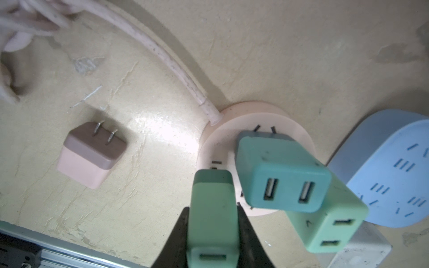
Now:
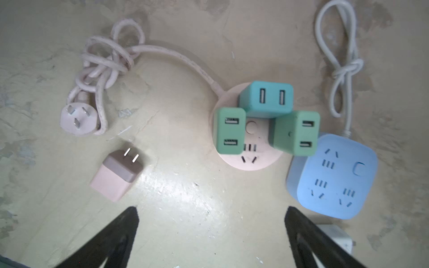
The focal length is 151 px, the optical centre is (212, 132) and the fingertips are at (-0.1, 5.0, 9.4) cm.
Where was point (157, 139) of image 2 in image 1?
[142, 109]
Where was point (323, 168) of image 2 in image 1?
[393, 169]
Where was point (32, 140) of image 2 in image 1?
out of view
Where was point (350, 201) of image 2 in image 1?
[412, 211]
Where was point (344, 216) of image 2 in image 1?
[394, 225]
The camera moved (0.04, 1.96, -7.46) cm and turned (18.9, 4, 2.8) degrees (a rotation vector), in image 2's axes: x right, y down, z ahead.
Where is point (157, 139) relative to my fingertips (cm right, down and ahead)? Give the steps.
Match in image 1: (142, 109)
Lens distortion: small
Corrected for the turn = (142, 109) rotated by (-18.9, -4, -2.8) degrees = (128, 163)
Parallax in x = 128 - 157 = -29 px
Pixels from centre = 128 - 212 = -84 px
Depth = (focal length * move right - pixels from centre * move ahead) / parallax = (151 * 0.04 - (-84) * (-7.46)) / (-29) = (6.04 - 626.64) / (-29) = -620.6 / (-29) = 21.4 cm
Right of the camera = (x - centre x) * depth / focal length = (157 - 212) * 21.4 / 151 = -7.8 cm
Down from the camera = (y - centre y) * depth / focal length = (139 - 132) * 21.4 / 151 = 1.0 cm
Offset = (right, down, depth) - fingertips = (-7.8, 1.0, 21.4) - (-0.1, 5.0, 9.4) = (-7.7, -4.0, 12.0) cm
Between the fingers? no
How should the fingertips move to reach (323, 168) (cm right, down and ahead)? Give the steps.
Match in image 1: (393, 169)
Lens distortion: small
Corrected for the turn = (393, 169) rotated by (-18.9, -4, -2.8) degrees = (393, 213)
Parallax in x = 393 - 323 = 70 px
Pixels from centre = 393 - 212 = 181 px
Depth = (focal length * move right - pixels from centre * move ahead) / parallax = (151 * 0.04 - 181 * (-7.46)) / 70 = (6.04 - (-1350.26)) / 70 = 1356.3 / 70 = 19.4 cm
Right of the camera ~ 14.3 cm
Down from the camera ~ 4.3 cm
Offset = (right, down, depth) - fingertips = (14.3, 4.3, 19.4) - (-0.1, 5.0, 9.4) = (14.4, -0.7, 10.0) cm
Between the fingers? no
